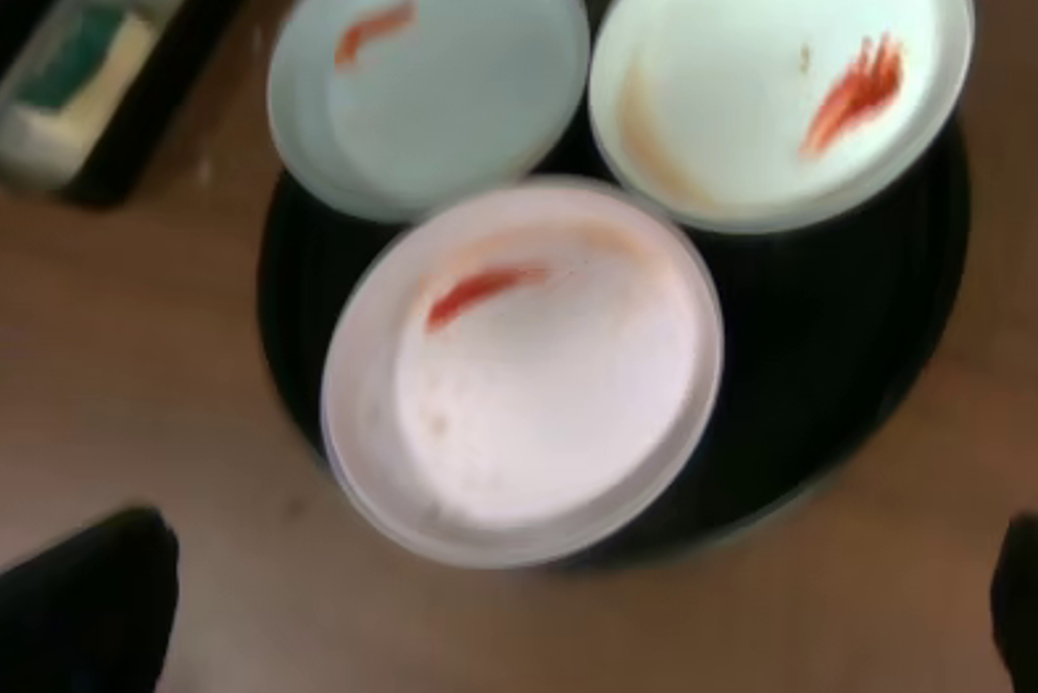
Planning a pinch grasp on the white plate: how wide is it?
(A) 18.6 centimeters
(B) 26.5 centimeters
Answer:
(A) 18.6 centimeters
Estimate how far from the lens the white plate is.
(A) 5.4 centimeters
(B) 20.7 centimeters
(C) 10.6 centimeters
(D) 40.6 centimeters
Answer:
(D) 40.6 centimeters
